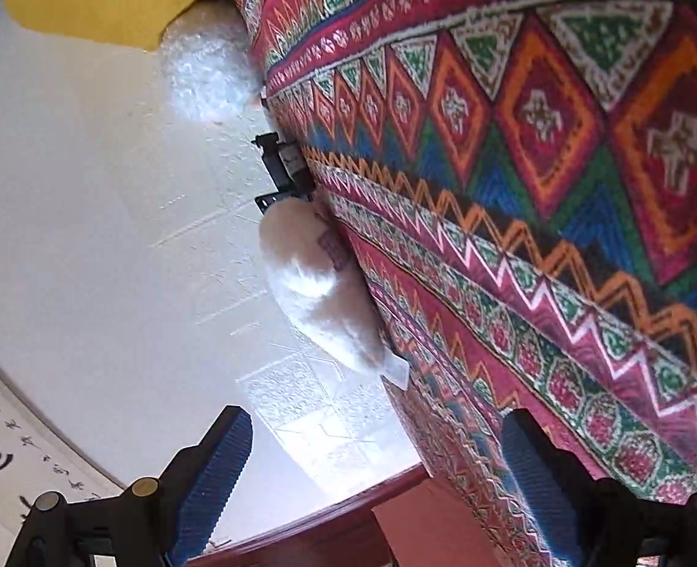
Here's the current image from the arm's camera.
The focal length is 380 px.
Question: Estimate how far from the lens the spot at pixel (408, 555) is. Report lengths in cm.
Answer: 39.3cm

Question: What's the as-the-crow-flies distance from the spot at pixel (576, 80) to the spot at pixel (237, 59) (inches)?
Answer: 20.3in

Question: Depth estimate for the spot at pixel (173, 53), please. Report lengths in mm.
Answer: 429mm

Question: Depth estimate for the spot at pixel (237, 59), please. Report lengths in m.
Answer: 0.446m

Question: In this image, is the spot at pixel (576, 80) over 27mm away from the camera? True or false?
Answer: true

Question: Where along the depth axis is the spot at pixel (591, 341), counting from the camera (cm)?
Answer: 9.5cm

